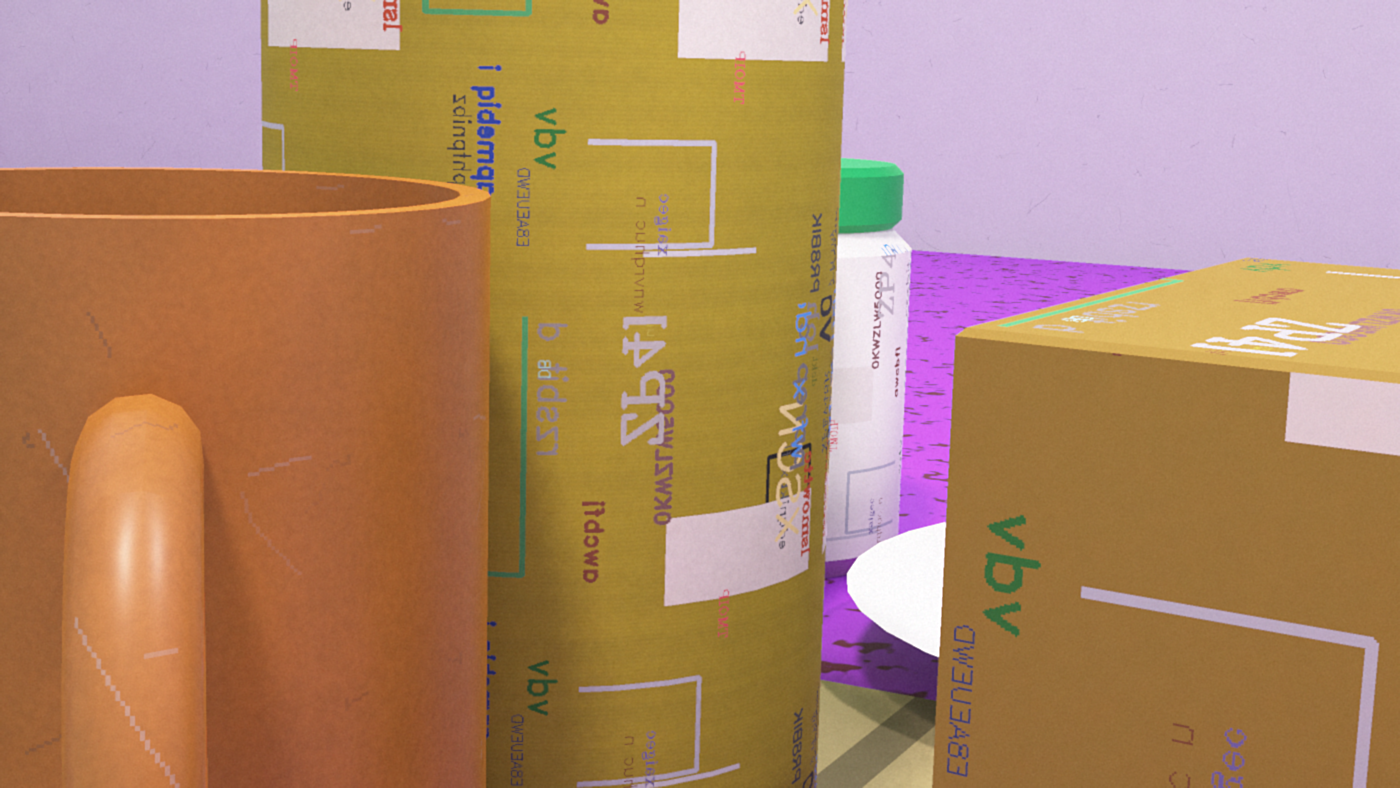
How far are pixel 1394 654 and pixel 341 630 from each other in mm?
91

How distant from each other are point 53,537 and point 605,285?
3.08 inches

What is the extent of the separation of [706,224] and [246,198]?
53 millimetres

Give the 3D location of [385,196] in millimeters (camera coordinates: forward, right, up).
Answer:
(216, -35, 22)

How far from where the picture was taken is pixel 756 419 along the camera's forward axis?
237mm

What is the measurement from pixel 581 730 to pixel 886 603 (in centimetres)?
15.7

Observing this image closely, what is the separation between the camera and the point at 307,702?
0.174 metres

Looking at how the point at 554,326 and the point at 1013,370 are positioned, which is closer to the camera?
the point at 1013,370

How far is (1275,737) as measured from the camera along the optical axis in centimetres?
16.9

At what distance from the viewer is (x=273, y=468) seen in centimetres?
16.9

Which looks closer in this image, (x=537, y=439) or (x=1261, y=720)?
(x=1261, y=720)

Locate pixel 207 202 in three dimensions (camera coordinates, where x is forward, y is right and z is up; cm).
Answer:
(22.3, -5.7, 2.2)

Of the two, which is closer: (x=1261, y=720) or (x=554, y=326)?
(x=1261, y=720)

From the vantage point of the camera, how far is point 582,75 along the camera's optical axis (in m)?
0.219

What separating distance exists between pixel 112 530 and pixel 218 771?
40 millimetres

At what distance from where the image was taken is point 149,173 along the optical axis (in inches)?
8.73

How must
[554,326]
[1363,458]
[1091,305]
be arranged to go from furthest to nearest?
[554,326], [1091,305], [1363,458]

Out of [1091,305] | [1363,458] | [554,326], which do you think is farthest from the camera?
[554,326]

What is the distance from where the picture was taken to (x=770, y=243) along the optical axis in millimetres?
234

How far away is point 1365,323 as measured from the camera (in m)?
0.190

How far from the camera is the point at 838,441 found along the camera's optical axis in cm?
45.0

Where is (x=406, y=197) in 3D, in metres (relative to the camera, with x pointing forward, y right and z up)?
(0.214, -0.032, 0.022)
